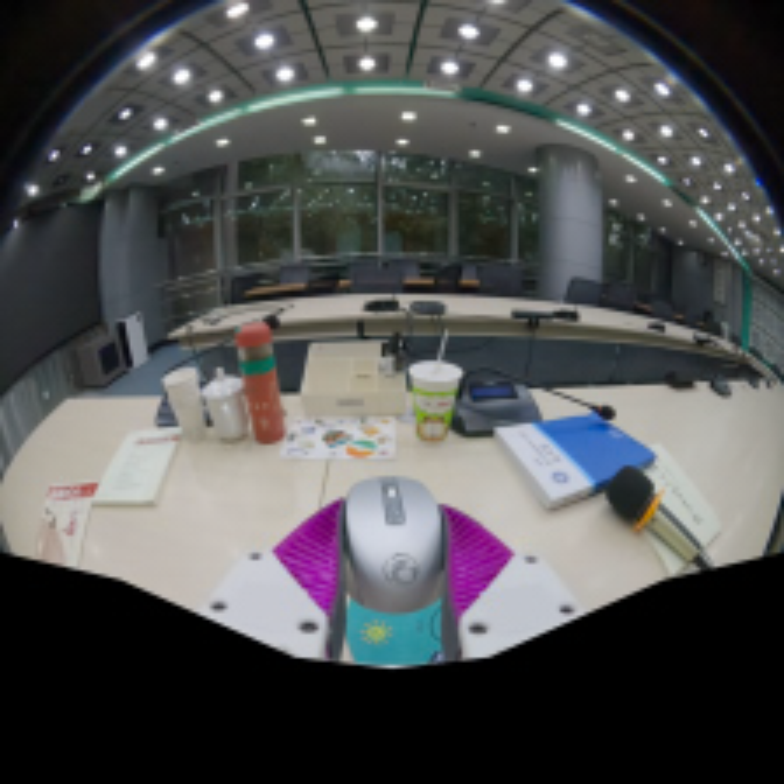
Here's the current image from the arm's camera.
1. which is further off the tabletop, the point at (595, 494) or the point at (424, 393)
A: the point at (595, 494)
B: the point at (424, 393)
B
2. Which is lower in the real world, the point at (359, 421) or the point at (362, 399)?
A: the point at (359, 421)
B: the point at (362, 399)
A
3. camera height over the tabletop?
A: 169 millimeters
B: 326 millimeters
B
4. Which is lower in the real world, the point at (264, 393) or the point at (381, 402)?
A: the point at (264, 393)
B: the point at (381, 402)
B
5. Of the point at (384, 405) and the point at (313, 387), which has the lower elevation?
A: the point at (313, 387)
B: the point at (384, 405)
B
